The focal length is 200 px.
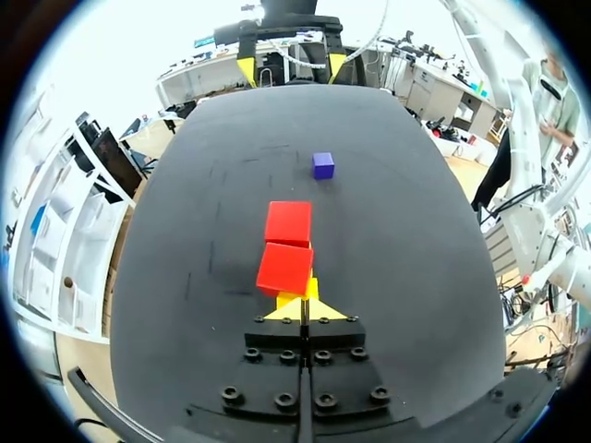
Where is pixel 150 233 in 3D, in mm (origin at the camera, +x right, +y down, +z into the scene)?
(-267, 14, 262)

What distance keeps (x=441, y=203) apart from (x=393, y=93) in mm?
1187

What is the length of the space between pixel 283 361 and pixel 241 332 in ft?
0.550

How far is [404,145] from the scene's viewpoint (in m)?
0.364

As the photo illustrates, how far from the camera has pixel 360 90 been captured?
0.517 m

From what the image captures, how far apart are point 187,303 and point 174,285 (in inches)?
1.38

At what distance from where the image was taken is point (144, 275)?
225 millimetres

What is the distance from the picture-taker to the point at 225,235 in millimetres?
261

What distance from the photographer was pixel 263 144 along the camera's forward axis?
36.1 centimetres

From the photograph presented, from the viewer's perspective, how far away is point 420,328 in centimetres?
19.0

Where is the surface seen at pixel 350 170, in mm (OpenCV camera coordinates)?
(80, -96, 320)

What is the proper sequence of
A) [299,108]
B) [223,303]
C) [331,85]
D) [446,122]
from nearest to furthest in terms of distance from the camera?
[223,303] < [299,108] < [331,85] < [446,122]

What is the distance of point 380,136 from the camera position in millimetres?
378

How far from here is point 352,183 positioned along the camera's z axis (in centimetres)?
30.5

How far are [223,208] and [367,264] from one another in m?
0.226

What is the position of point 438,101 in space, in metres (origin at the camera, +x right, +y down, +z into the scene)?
(1.255, -1.171, 1.215)

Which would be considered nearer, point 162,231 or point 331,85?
point 162,231

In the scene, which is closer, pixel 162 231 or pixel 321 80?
pixel 162 231

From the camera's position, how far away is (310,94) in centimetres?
48.8

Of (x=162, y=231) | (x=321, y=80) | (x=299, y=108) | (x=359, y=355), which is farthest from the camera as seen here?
(x=321, y=80)

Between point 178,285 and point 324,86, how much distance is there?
0.676 metres

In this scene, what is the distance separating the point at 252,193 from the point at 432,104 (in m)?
1.947

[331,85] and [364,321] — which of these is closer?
[364,321]
